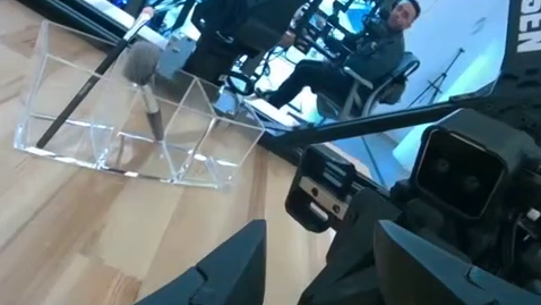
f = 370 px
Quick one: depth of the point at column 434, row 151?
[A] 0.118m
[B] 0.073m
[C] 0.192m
[C]
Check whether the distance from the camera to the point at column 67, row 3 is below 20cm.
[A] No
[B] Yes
[A]
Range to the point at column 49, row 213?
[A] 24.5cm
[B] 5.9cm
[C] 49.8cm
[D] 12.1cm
[A]
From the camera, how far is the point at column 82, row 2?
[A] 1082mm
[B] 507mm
[B]
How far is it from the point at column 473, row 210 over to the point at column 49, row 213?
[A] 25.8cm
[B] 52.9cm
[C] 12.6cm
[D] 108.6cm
[A]
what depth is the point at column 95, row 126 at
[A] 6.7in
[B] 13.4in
[B]
